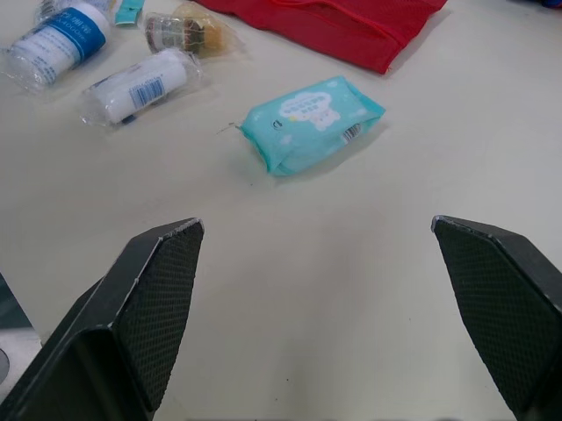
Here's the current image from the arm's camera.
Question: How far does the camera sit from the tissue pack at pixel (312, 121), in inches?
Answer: Approximately 8.3 inches

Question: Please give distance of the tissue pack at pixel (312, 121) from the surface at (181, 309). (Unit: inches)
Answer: Approximately 6.1 inches

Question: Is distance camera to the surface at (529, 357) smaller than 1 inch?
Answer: Nope

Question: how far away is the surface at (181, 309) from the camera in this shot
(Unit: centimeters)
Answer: Approximately 8.2 centimeters

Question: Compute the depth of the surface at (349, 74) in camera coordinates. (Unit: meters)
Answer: Approximately 0.281 meters

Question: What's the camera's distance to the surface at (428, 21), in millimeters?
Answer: Approximately 342 millimeters

